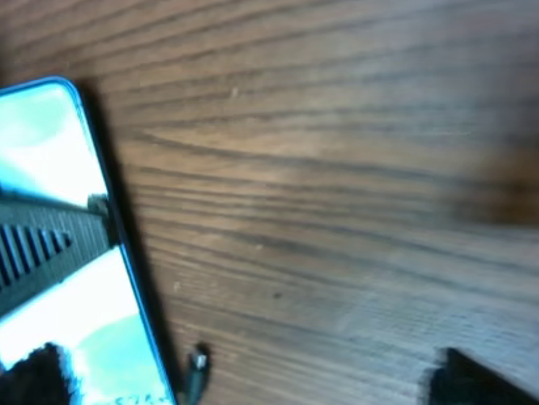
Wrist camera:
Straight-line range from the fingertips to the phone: fourteen centimetres.
